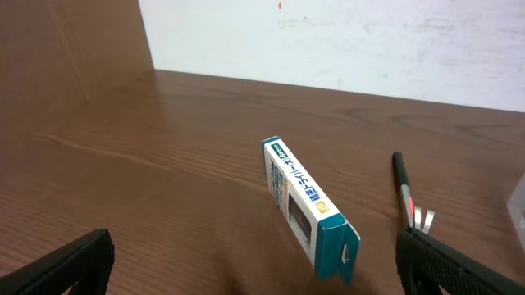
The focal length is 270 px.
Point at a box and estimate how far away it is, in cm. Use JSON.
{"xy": [325, 233], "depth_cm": 20.6}
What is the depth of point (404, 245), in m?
0.084
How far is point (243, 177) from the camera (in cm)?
36.8
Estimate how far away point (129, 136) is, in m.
0.455
